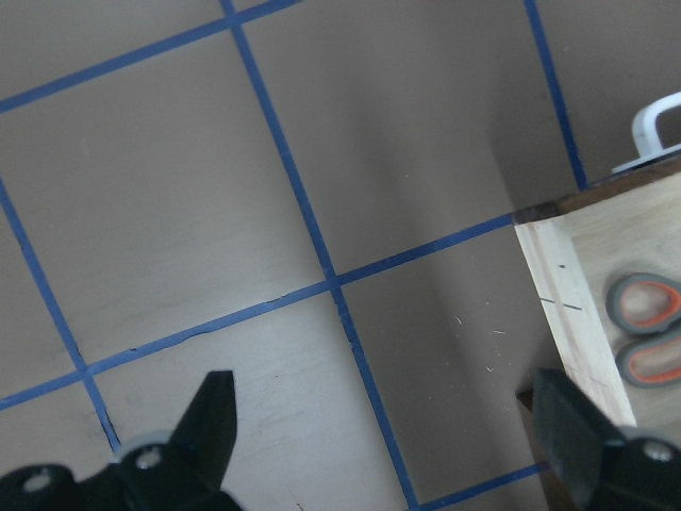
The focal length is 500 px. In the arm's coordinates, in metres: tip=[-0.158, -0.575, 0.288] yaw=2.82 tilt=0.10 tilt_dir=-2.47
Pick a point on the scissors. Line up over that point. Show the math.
Scissors: pixel (644, 300)
Spot straight below the gripper: (352, 259)
Error right in the image ≈ 0.193 m
Error up in the image ≈ -0.016 m
Image right, in the arm's axes = (cos(yaw), sin(yaw)) = (cos(2.82), sin(2.82)) = (-0.949, 0.316)
Image up, in the arm's axes = (-sin(yaw), cos(yaw)) = (-0.316, -0.949)
Move = error right × image right + error up × image up = 0.193 × (-0.949, 0.316) + (-0.016) × (-0.316, -0.949) = (-0.178, 0.076) m
New position = tip + move = (-0.158, -0.575) + (-0.178, 0.076) = (-0.336, -0.499) m
Length of the move = √((-0.178)² + 0.076²) = 0.194 m
Lined up already (within 0.02 m)? 0.194 ≥ 0.02, so no
